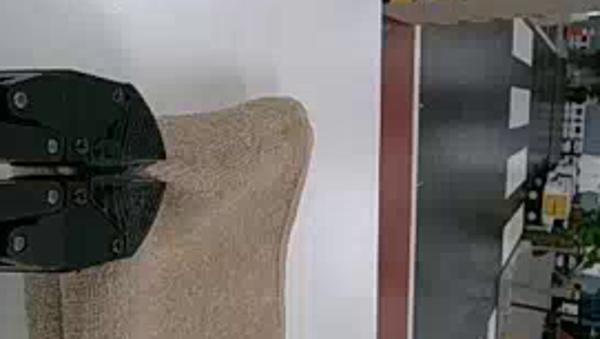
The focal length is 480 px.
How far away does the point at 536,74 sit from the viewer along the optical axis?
8203 mm

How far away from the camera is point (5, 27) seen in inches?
8.43

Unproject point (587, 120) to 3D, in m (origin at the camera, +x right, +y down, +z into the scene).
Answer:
(8.105, -1.371, 12.997)

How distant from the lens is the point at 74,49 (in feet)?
0.789

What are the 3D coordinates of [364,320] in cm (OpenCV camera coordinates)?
(6.9, 16.1, 50.9)

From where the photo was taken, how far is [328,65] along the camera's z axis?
1.373 feet

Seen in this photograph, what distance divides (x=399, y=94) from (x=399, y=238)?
2.906ft

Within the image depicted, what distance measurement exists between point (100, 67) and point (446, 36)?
3619 millimetres

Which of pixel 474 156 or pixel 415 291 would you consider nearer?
pixel 415 291

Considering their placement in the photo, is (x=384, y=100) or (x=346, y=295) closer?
(x=346, y=295)

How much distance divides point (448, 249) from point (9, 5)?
4063mm

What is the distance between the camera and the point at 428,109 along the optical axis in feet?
10.743

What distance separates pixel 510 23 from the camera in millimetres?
5765

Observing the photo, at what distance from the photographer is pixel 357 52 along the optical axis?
45.5 centimetres

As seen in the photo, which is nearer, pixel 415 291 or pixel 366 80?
pixel 366 80

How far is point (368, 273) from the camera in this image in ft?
1.675

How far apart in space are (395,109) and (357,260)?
93.75 inches

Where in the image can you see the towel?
[198, 295]
